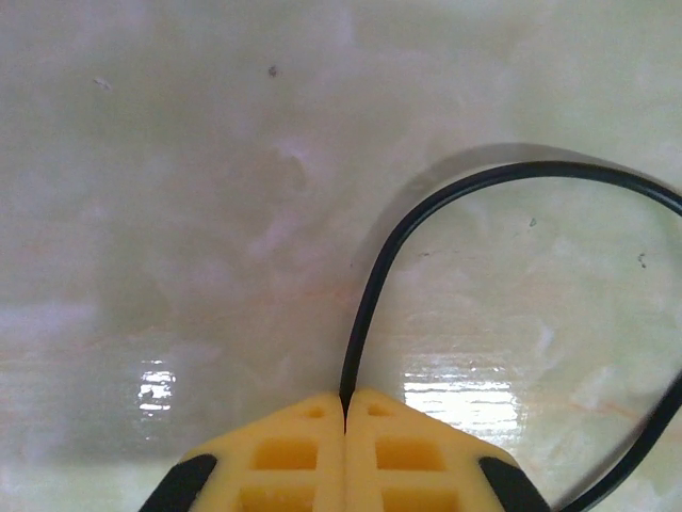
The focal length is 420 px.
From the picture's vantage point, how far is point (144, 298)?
0.083 metres

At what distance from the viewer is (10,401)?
8.5 centimetres

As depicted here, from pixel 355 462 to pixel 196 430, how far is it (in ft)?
0.147

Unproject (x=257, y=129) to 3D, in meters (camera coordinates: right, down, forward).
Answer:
(-0.016, -0.024, 0.079)

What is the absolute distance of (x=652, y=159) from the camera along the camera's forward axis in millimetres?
89

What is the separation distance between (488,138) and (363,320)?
0.045m

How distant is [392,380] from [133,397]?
0.183 ft

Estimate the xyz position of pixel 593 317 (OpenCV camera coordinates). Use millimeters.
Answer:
(58, 14, 96)

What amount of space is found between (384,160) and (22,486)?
103 millimetres

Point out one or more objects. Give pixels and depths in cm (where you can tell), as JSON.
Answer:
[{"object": "pale glossy bench", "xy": [160, 160], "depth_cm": 7.8}, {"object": "black cable", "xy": [368, 299]}]

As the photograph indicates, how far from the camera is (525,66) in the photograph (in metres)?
0.082

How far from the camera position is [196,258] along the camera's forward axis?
83 millimetres

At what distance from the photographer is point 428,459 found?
0.232 ft

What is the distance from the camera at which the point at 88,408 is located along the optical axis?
0.286 feet

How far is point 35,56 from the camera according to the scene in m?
0.072
